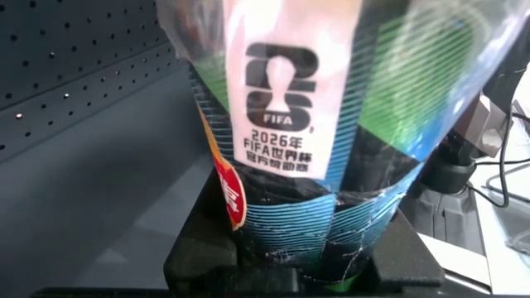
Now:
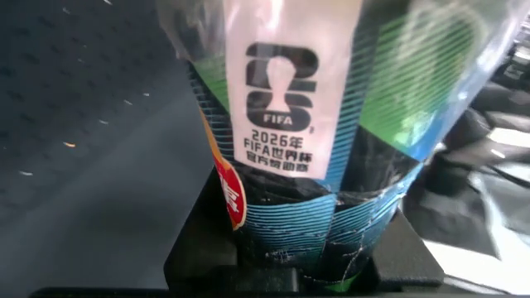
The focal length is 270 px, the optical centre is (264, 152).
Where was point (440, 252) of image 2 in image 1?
[436, 247]
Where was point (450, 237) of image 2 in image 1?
[448, 235]
